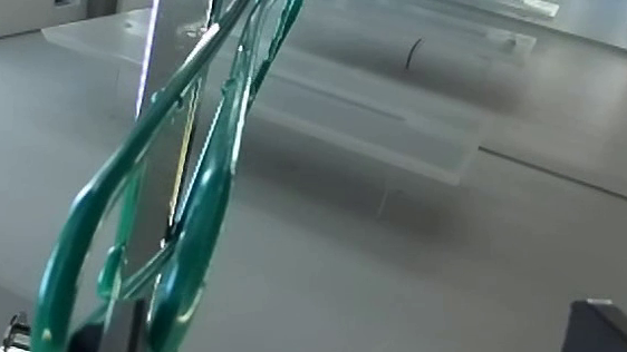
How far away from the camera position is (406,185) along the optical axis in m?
4.421

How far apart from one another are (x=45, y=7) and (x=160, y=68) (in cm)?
558.9

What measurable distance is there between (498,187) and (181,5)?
4548 mm

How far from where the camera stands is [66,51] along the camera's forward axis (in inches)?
204.03

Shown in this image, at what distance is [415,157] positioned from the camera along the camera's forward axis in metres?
3.561

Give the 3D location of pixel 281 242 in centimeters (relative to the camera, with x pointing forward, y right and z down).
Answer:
(340.4, -14.7, 29.7)

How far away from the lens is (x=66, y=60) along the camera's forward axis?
4976 mm

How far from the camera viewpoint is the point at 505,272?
12.070ft

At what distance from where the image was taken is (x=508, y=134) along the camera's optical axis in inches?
223.70

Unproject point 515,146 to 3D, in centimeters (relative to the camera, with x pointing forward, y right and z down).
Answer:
(543.7, 133.5, -18.8)

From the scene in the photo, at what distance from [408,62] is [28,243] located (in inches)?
182.61

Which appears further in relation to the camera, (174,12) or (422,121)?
(422,121)

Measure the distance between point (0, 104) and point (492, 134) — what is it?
332.1 cm

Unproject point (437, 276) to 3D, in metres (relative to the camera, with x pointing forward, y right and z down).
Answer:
(3.485, 0.539, 0.453)

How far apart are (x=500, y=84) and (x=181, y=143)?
270.01 inches

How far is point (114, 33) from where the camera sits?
425.6cm

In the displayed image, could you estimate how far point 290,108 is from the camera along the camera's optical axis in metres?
3.774

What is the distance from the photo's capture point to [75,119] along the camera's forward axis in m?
4.113

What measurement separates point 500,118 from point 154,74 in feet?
19.228
